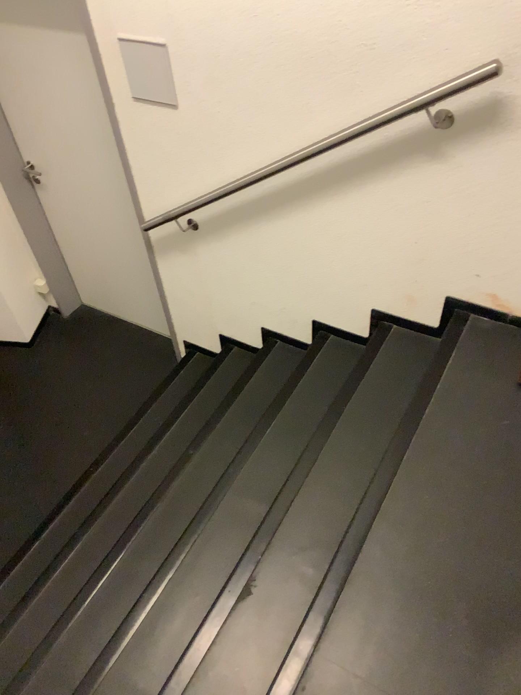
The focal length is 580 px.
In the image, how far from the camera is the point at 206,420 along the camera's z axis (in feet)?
8.46

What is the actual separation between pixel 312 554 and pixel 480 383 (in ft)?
2.46

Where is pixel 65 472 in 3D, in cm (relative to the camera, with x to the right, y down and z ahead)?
(-97, 66, 288)

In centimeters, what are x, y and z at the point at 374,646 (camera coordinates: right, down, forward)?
(27, 71, 134)

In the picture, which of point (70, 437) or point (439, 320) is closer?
point (439, 320)

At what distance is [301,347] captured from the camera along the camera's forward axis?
263cm

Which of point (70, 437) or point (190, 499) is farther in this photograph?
point (70, 437)

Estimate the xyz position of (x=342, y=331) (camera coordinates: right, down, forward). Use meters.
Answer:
(0.36, -0.04, 2.47)

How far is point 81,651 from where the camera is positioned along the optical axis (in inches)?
72.8

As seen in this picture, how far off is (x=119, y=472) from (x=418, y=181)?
5.87 feet

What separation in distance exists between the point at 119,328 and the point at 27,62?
1.59m

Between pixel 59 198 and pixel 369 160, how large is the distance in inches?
76.8

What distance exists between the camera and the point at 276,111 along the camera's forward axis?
74.9 inches

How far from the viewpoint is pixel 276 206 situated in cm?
220

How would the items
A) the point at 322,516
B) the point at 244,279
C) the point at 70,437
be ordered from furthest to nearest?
the point at 70,437
the point at 244,279
the point at 322,516

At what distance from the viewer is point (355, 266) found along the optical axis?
2.18 m

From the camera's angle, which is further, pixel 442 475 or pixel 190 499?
pixel 190 499

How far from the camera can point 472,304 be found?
2018 millimetres

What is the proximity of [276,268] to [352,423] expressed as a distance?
2.55 ft

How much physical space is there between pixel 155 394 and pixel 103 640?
1.43 m

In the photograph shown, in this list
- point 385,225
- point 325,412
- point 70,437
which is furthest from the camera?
point 70,437

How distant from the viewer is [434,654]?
132 centimetres

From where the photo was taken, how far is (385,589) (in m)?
1.42
